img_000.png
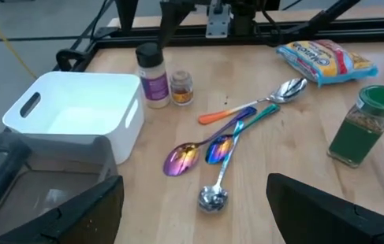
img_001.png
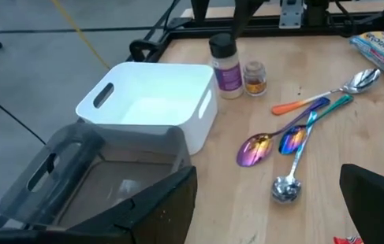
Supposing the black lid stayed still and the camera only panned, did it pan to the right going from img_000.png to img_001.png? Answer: no
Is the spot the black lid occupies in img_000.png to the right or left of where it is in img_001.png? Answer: left
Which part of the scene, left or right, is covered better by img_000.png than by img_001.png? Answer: right
